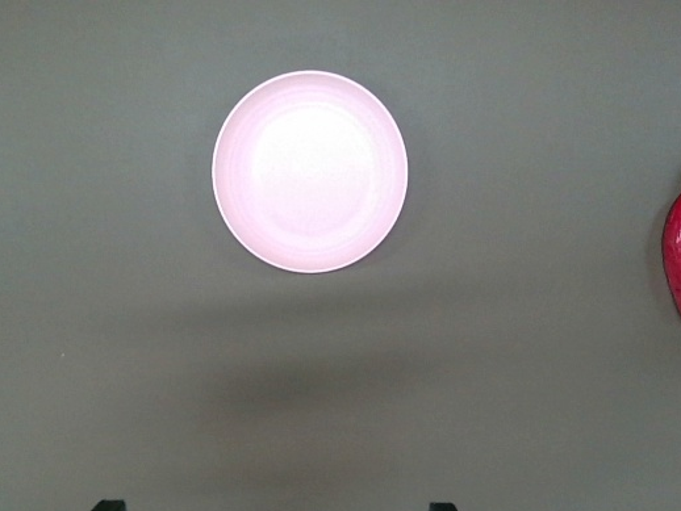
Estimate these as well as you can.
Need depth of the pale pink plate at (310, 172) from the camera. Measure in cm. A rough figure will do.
53 cm
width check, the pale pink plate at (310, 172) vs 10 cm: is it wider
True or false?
true
